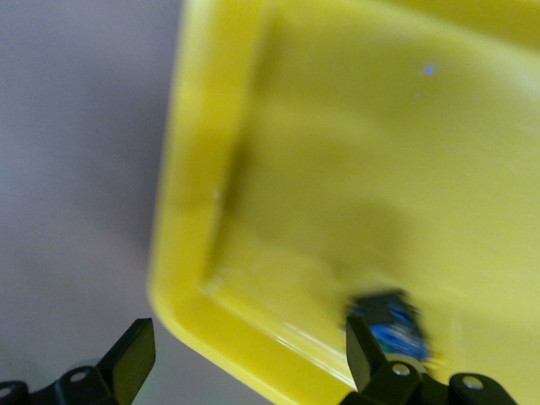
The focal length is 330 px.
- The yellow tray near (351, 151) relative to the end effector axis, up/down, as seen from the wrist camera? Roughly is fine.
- Should be 86 mm up.
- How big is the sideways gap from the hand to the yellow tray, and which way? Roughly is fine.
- I'd say 51 mm right.
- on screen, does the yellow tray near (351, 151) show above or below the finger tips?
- In the photo, the yellow tray near (351, 151) is above the finger tips.
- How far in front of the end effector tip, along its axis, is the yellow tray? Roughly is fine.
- 10 mm more.
